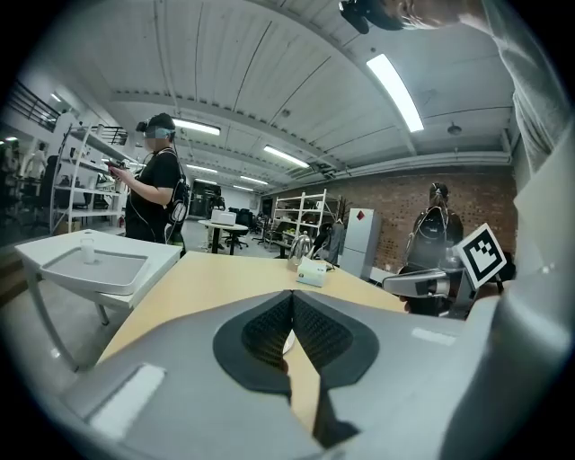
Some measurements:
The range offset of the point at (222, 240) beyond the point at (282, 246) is 2.52 m.
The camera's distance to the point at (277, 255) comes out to 3.75 m.
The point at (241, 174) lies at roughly 4.99 m from the camera.
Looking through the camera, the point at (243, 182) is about 5.21 m away.
